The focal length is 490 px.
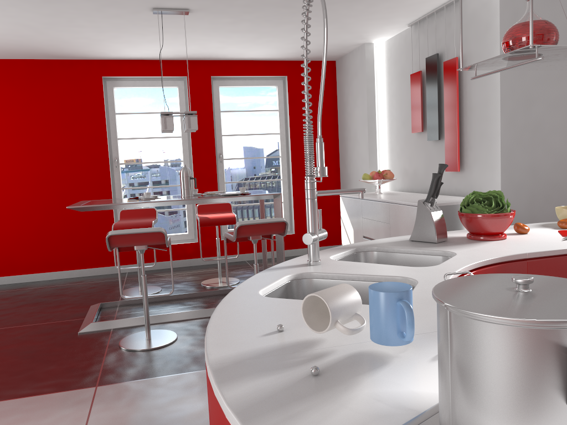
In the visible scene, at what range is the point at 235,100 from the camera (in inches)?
253

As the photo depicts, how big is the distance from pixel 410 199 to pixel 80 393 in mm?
2968

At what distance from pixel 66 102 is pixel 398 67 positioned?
387 cm

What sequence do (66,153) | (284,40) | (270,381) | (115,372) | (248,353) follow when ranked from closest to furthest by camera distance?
(270,381), (248,353), (115,372), (284,40), (66,153)

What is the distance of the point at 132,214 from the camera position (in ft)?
17.0

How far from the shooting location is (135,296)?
3.73 metres

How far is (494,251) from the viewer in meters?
1.81

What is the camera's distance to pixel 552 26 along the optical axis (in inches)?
76.4

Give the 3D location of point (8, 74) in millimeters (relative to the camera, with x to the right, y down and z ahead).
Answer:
(-3162, -1579, 5636)

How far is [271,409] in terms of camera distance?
28.2 inches

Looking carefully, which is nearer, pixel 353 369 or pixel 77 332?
pixel 353 369

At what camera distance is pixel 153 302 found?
4.66 meters

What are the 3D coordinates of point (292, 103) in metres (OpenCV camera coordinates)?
(0.12, -1.44, 6.51)

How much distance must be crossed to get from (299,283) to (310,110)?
1.92 ft

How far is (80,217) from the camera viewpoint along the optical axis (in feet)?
19.5

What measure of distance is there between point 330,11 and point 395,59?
51.4 inches

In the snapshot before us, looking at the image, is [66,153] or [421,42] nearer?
[421,42]

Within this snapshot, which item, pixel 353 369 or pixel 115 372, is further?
pixel 115 372

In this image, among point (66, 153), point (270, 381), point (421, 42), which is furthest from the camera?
point (66, 153)

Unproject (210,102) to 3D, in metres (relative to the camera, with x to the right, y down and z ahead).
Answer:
(-0.93, -1.40, 6.24)

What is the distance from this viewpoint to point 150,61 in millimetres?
6014

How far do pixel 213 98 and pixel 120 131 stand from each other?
4.07ft

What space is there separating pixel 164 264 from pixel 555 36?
5.19 meters
